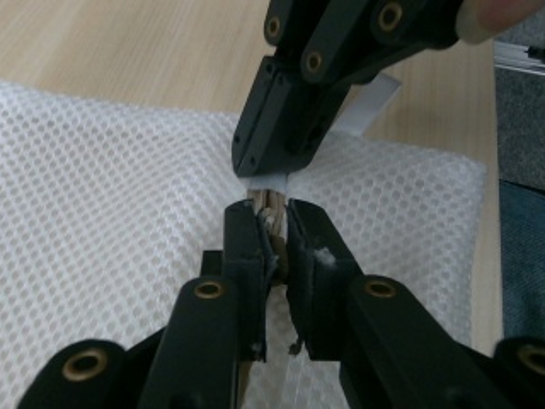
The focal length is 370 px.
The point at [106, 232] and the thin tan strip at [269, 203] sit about 0.058 meters from each other.
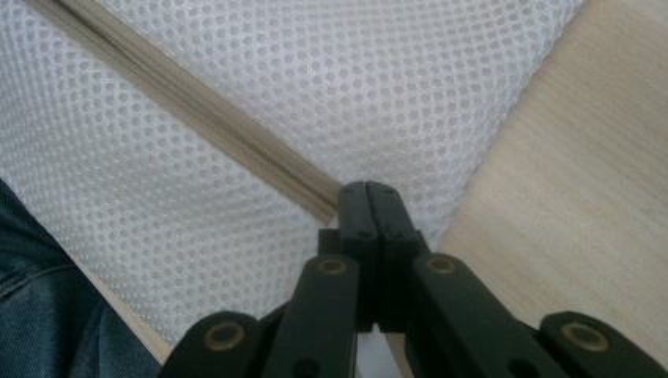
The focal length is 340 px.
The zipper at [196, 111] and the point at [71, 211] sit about 0.050 meters from each other.
